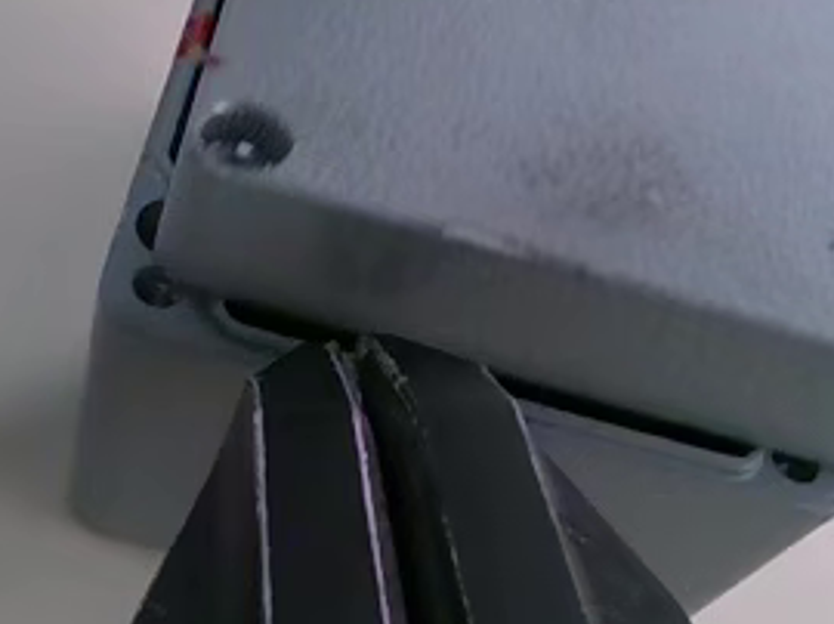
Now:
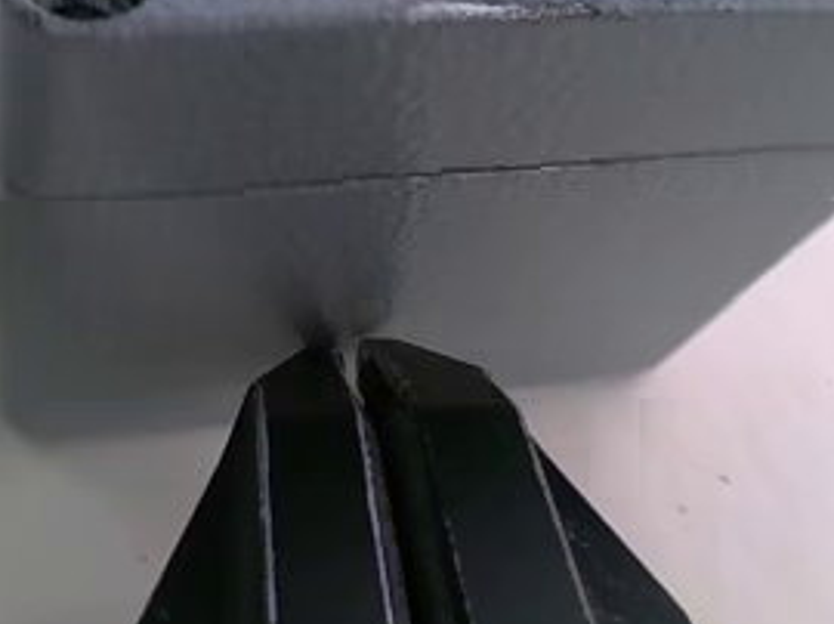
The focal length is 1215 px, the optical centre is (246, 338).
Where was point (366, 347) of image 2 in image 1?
on the gripper
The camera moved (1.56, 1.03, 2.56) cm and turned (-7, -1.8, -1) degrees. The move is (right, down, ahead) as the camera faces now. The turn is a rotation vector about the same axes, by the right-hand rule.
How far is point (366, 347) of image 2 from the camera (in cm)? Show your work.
Match in image 1: it moves with the camera, so can't triangulate
Estimated depth: about 9.6 cm
